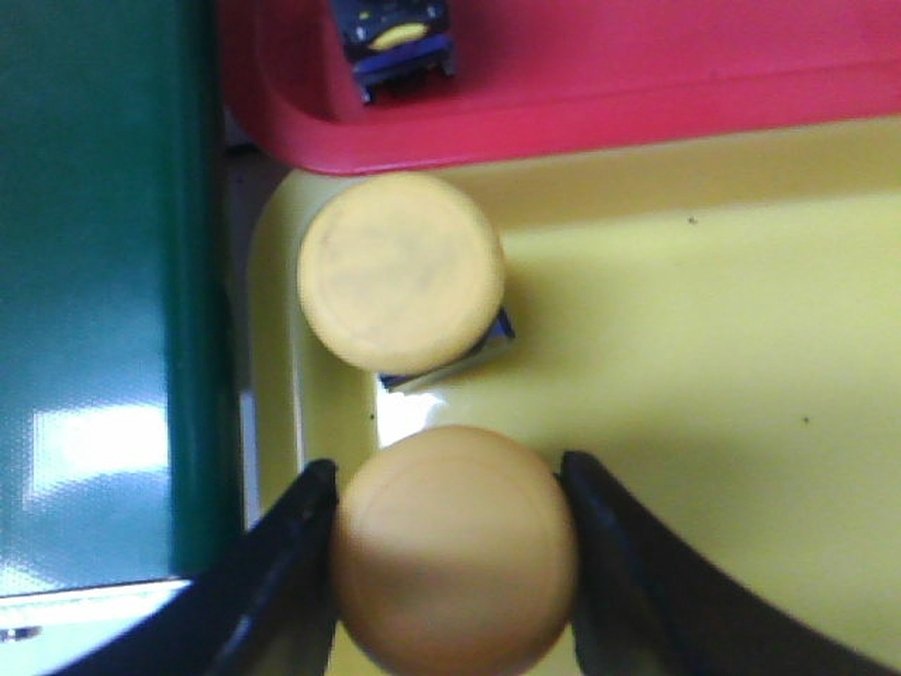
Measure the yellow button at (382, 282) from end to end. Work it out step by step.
Physical size: about 3.8 cm
Edge pixels: (308, 320), (492, 228)
Apparent size = sqrt((492 - 308)^2 + (320 - 228)^2) = 206 px
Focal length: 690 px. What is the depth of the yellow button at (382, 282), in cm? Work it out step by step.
Depth = focal length * physical size / apparent size = 690 * 3.8 / 206 = 12.7 cm
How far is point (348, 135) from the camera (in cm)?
17.9
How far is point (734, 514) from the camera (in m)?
0.186
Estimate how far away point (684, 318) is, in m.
0.195
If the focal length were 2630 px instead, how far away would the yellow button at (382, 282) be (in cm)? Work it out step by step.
Depth = focal length * physical size / apparent size = 2630 * 3.8 / 206 = 48.5 cm
